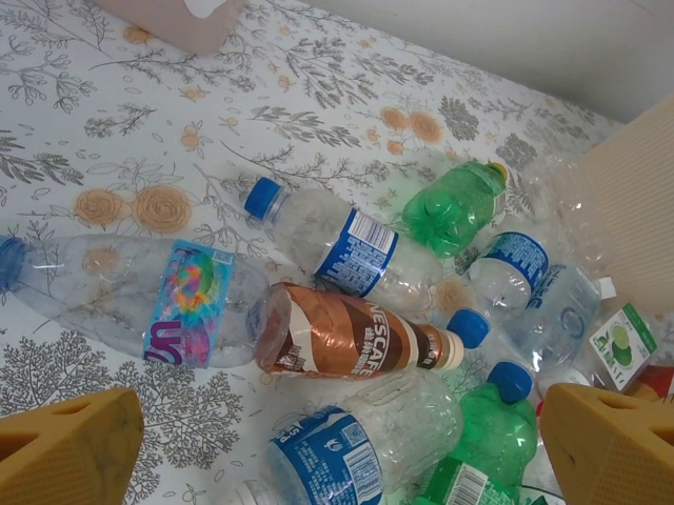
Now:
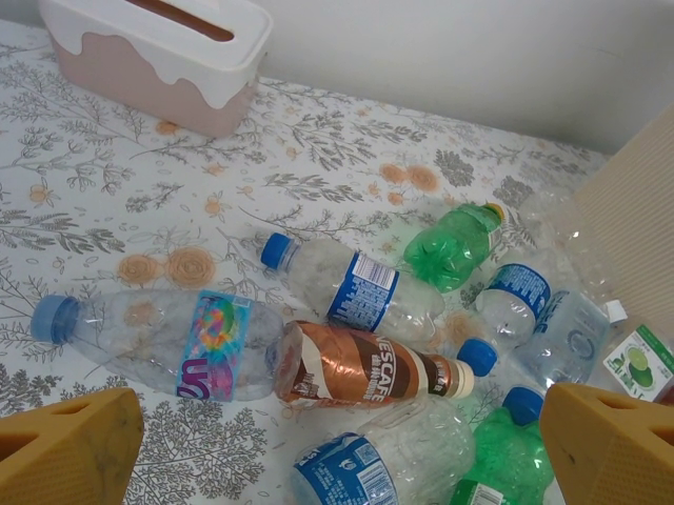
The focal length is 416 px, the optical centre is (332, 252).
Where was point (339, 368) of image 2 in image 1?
[329, 341]
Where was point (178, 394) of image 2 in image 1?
[146, 358]
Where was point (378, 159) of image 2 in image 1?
[379, 100]
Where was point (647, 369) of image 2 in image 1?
[627, 348]
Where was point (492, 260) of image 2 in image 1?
[489, 224]
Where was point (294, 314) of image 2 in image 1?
[278, 269]
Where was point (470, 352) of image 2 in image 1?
[462, 324]
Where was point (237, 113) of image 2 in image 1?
[223, 26]
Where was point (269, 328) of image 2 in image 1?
[251, 288]
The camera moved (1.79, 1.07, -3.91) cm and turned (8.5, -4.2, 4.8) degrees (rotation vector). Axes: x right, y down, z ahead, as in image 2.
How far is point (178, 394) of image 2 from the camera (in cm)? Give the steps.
In image 1: (146, 358)
Lens distortion: small
Without the rotation = (146, 358) rotated by (-8.5, 4.2, -4.8) degrees = (185, 437)
Shift in y = 437 - 394 = 43 px
Pixels from centre = 437 - 252 = 185 px
Depth = (focal length * move down - pixels from centre * move ahead) / shift = (416 * 1.07 - 185 * (-3.91)) / 43 = (445.12 - (-723.35)) / 43 = 1168.47 / 43 = 27.2 cm
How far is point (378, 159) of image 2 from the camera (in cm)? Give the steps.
In image 1: (379, 100)
Lens distortion: small
Without the rotation = (379, 100) rotated by (-8.5, 4.2, -4.8) degrees = (398, 161)
Shift in x = 398 - 378 = 20 px
Pixels from centre = 398 - 332 = 66 px
Depth = (focal length * move right - pixels from centre * move ahead) / shift = (416 * 1.79 - 66 * (-3.91)) / 20 = (744.64 - (-258.06)) / 20 = 1002.7 / 20 = 50.1 cm
